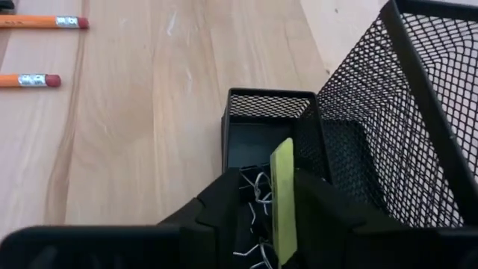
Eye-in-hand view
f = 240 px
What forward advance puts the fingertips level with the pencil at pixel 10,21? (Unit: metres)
About 0.085 metres
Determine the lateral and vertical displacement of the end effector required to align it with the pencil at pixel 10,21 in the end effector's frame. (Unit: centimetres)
Left by 16.8 centimetres, up by 7.0 centimetres
